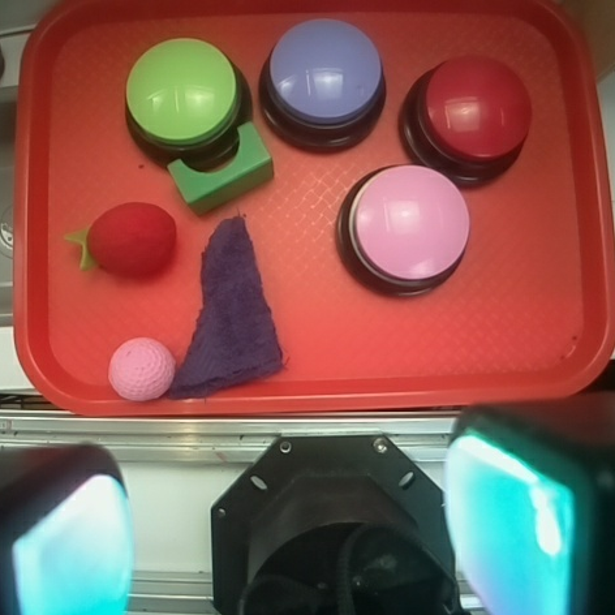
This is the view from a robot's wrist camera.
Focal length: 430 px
1. Point to the purple cloth.
(235, 313)
2. Where in the image can you see a green block?
(224, 185)
3. Give the depth of the pink button relative to the camera. Don't use digits.
Twenty-six centimetres.
